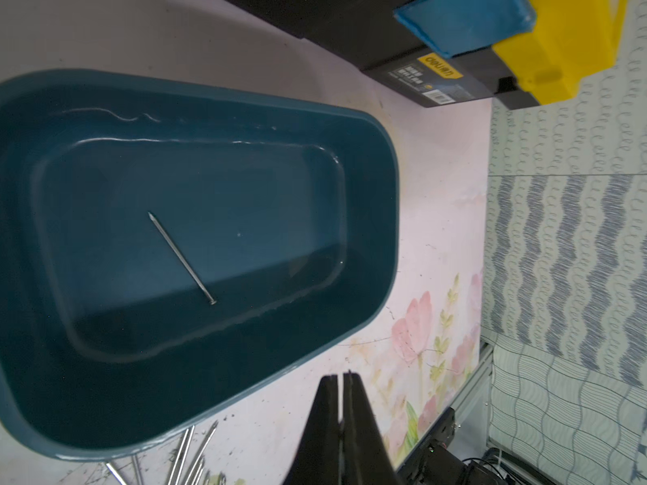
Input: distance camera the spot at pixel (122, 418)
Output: The spot at pixel (122, 418) sits about 14.9 cm away.
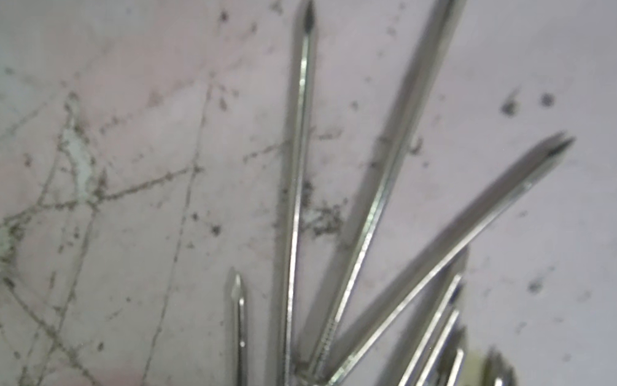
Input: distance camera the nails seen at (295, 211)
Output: The nails seen at (295, 211) sits about 8.1 cm away.
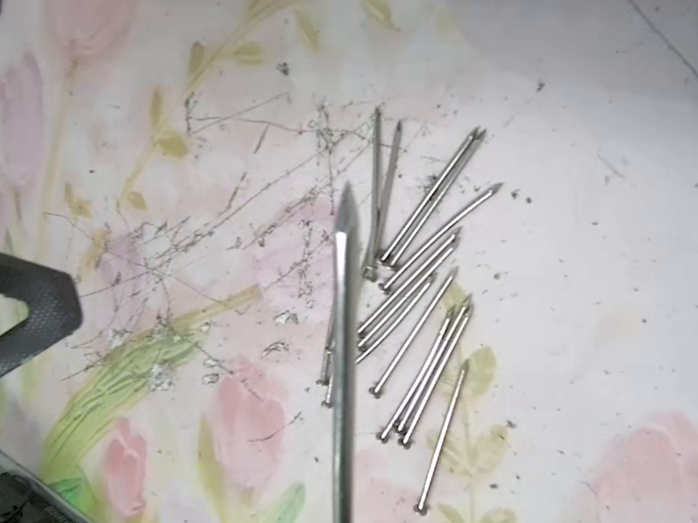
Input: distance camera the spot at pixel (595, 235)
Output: The spot at pixel (595, 235) sits about 24.1 cm away.
